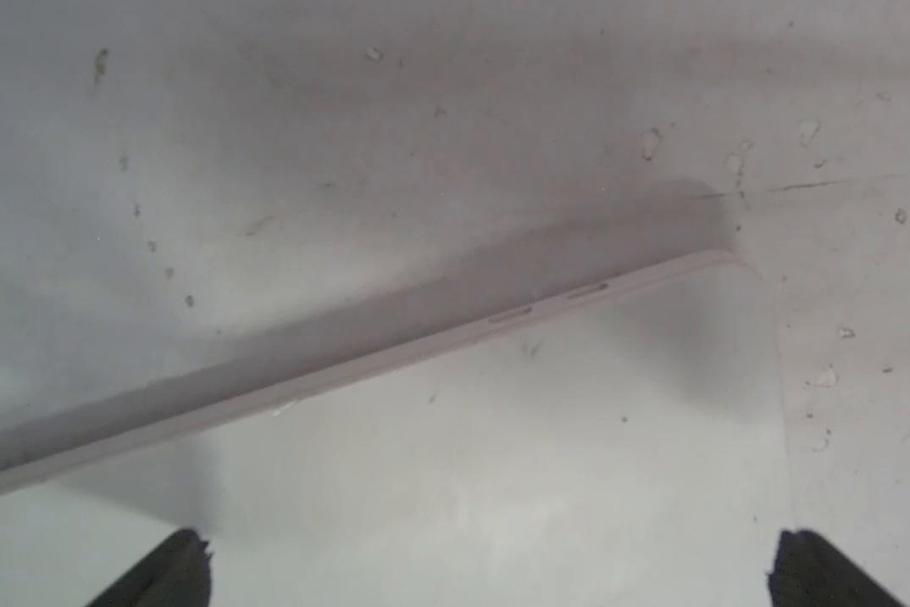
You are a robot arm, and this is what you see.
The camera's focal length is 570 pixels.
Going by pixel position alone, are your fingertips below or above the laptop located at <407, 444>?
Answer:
In the picture, the fingertips are below the laptop located at <407, 444>.
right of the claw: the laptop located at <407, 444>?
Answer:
no
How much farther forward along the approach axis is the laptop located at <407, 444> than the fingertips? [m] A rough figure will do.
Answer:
Roughly 0.02 m ahead of the tips.
